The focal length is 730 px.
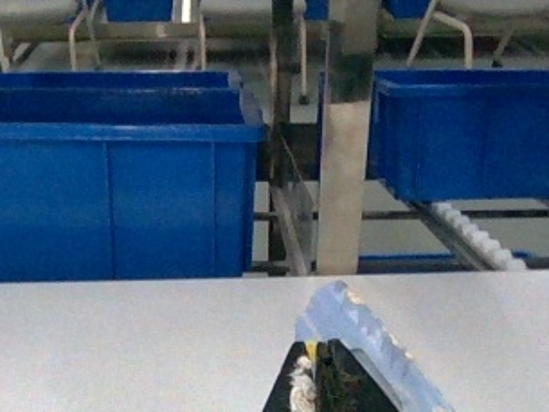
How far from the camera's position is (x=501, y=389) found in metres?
0.53

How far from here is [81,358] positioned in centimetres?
55.2

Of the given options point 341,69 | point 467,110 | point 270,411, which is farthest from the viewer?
point 467,110

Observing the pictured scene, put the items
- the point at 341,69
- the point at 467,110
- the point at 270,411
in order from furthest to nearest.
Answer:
the point at 467,110 → the point at 341,69 → the point at 270,411

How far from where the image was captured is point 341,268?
667mm

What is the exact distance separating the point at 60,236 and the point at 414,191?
1.931ft

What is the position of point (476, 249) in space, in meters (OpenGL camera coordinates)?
(0.252, -0.053, -0.918)

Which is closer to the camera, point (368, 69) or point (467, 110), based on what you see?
point (368, 69)

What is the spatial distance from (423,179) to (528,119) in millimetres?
172

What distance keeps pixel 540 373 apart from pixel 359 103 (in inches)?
10.04

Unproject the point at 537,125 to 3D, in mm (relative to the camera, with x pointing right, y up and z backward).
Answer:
(384, 120, -1072)

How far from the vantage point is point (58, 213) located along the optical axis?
27.27 inches

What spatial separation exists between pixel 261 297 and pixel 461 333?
6.62 inches

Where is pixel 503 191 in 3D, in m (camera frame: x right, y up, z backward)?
(0.346, 0.023, -1.110)

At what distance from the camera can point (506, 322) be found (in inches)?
23.89

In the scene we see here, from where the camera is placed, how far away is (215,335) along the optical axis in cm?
58.0

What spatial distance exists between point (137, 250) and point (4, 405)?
0.24m

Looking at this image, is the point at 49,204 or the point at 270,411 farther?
the point at 49,204

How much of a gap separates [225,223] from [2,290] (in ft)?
0.71

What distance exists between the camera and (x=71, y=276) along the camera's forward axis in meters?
0.71

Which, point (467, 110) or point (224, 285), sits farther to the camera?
point (467, 110)

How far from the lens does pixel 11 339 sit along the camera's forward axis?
57.1cm

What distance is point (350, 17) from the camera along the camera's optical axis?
0.57m
